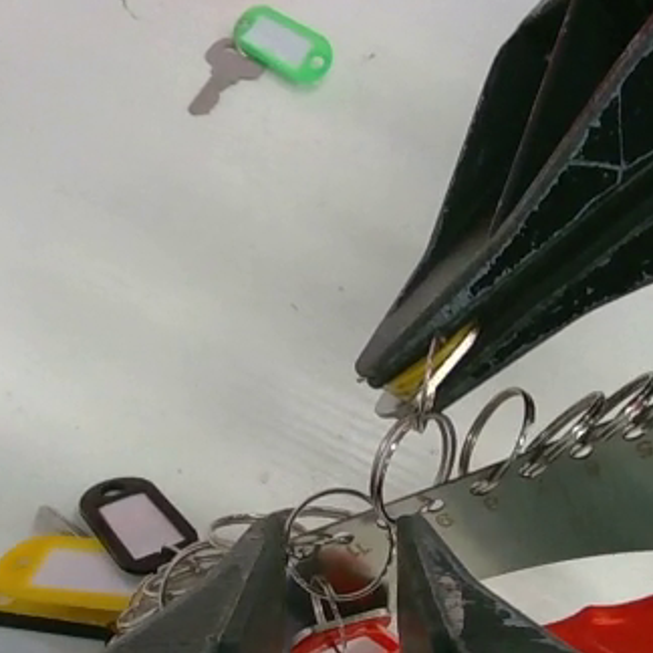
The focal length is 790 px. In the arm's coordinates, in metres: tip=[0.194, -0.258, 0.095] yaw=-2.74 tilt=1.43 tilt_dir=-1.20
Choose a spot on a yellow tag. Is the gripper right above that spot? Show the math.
Yellow tag: at (59, 571)
Going straight down, the gripper lands at: (327, 552)
Offset right in the image ≈ -0.060 m
Offset up in the image ≈ 0.015 m, ignoring height (the point only appears below the landing spot because of the viewpoint)
Image right, in the arm's axes = (cos(yaw), sin(yaw)) = (cos(-2.74), sin(-2.74)) = (-0.920, -0.391)
Image up, in the arm's axes = (-sin(yaw), cos(yaw)) = (0.391, -0.920)
Move = offset right × image right + offset up × image up = -0.060 × (-0.920, -0.391) + 0.015 × (0.391, -0.920) = (0.061, 0.010) m
Target = tip + move = (0.194, -0.258) + (0.061, 0.010) = (0.255, -0.248) m
Length of the move = √(0.061² + 0.010²) = 0.062 m
Lined up (within 0.02 m)? 0.062 ≥ 0.02, so no
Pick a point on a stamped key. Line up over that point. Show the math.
Stamped key: at (228, 67)
Going straight down, the gripper lands at: (327, 552)
Offset right in the image ≈ -0.032 m
Offset up in the image ≈ 0.248 m
Image right, in the arm's axes = (cos(yaw), sin(yaw)) = (cos(-2.74), sin(-2.74)) = (-0.920, -0.391)
Image up, in the arm's axes = (-sin(yaw), cos(yaw)) = (0.391, -0.920)
Move = offset right × image right + offset up × image up = -0.032 × (-0.920, -0.391) + 0.248 × (0.391, -0.920) = (0.126, -0.216) m
Target = tip + move = (0.194, -0.258) + (0.126, -0.216) = (0.320, -0.474) m
Length of the move = √(0.126² + (-0.216)²) = 0.250 m
Lined up already (within 0.02 m)? 0.250 ≥ 0.02, so no
